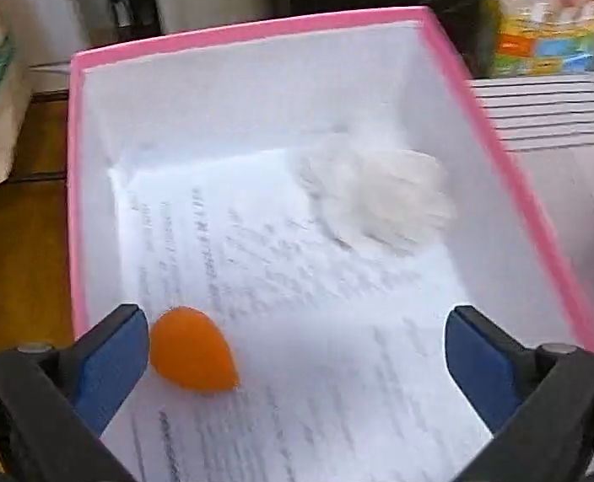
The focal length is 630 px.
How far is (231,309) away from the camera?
35.8 cm

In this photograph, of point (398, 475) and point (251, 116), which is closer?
point (398, 475)

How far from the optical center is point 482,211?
0.318 metres

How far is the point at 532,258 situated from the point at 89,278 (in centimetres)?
19.9

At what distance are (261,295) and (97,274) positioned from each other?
0.342 ft

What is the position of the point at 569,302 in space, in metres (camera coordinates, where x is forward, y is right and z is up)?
(0.251, 0.116, -0.029)

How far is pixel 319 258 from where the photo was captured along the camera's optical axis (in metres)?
0.376

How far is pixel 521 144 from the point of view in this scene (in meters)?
0.431

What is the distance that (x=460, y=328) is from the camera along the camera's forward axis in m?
0.139

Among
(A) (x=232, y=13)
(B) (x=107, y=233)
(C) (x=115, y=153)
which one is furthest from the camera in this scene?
(A) (x=232, y=13)

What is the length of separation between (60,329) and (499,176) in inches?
37.13

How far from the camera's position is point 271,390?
0.333 m

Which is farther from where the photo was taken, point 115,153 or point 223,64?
point 115,153

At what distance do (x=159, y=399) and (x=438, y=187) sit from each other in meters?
0.194

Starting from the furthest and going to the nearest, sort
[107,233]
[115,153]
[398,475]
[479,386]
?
[115,153] → [107,233] → [398,475] → [479,386]

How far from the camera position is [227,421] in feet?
1.060

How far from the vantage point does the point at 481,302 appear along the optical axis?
0.345 metres

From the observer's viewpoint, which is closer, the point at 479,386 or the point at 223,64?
the point at 479,386

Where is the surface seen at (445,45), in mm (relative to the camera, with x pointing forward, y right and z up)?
(328, 82, 106)

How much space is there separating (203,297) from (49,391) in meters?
0.276

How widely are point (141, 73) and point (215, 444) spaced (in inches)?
8.11

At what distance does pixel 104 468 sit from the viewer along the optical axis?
0.070 meters

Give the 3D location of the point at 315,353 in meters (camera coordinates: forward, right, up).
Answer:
(0.345, 0.010, -0.062)
